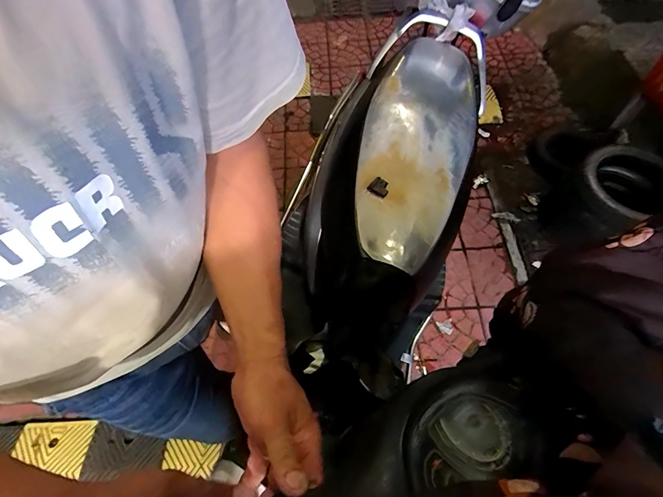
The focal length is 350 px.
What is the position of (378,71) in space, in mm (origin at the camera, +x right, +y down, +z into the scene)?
(121, -457, 907)

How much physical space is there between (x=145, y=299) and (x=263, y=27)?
0.829ft

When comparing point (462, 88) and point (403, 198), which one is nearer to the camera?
point (403, 198)

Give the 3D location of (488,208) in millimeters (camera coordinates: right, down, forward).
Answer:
(680, -174, 1527)

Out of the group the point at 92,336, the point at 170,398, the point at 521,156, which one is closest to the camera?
the point at 92,336

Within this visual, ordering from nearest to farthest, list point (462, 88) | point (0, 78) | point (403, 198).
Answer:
point (0, 78) → point (403, 198) → point (462, 88)

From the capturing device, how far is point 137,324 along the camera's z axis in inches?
12.73

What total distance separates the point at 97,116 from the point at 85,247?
0.288 feet

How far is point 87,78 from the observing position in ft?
0.622

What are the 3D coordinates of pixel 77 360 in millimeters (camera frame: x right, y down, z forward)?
(-233, 102, 323)

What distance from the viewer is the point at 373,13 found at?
89.67 inches

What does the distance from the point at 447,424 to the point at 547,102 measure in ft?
6.605

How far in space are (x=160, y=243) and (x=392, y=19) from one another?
2.390 metres

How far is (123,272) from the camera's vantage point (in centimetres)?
26.7

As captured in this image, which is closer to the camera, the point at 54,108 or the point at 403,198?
the point at 54,108

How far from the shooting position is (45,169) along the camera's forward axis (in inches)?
7.63

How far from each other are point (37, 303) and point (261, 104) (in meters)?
0.246

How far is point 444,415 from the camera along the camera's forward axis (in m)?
0.330

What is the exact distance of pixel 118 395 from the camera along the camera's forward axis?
501mm

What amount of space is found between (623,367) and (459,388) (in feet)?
0.459

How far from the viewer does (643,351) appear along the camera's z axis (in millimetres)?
323

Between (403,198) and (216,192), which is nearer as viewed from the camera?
(216,192)

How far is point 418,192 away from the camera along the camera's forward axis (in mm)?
750
